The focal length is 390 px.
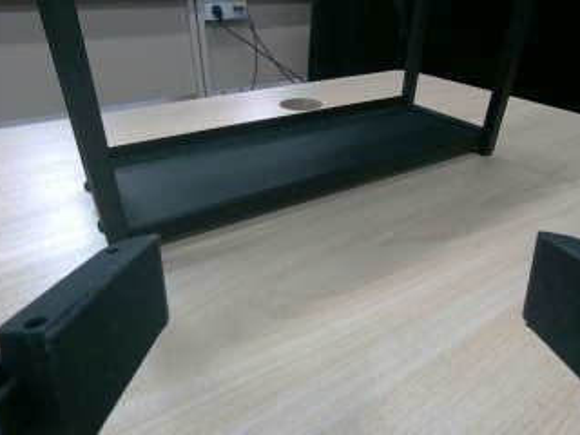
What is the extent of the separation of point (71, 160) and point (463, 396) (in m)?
0.28

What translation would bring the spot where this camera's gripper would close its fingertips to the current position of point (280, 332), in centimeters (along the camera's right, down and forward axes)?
(-2.0, 3.5, 3.3)

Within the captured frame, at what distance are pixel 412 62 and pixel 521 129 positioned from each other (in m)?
0.11

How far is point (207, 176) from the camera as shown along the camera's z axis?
231 mm

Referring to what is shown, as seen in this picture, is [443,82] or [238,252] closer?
[238,252]

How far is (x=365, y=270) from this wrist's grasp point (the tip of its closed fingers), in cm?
6.7

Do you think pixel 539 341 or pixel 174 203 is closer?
pixel 539 341

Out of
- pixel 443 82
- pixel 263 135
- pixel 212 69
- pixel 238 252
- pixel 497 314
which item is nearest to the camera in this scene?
pixel 497 314

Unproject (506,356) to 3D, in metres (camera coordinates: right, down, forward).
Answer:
(0.076, 0.049, 0.133)

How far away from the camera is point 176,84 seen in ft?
4.44

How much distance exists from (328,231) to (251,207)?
4.3cm

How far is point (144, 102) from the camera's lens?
52.38 inches

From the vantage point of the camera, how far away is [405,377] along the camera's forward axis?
0.420ft

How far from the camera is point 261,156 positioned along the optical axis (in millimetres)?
252

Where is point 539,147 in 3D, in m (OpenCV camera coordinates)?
(0.195, -0.055, 0.295)

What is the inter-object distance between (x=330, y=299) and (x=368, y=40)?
3.999 feet

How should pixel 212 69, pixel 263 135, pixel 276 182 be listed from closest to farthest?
pixel 276 182 → pixel 263 135 → pixel 212 69

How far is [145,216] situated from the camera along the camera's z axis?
198 mm

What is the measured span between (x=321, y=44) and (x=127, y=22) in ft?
1.94

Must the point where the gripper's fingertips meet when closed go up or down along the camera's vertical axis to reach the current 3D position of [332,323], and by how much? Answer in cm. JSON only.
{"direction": "down", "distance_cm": 3.3}

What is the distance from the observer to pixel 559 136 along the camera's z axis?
31.5 centimetres

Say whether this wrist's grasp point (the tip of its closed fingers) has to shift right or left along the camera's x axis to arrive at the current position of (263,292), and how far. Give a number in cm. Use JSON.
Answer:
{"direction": "left", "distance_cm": 2.7}

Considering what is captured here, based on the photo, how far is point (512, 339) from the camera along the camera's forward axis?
139 mm

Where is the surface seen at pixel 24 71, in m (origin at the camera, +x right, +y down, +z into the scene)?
(-0.739, -0.407, 1.139)

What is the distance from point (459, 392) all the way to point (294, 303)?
0.07m

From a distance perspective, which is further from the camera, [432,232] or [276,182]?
[276,182]

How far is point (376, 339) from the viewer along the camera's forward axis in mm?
141
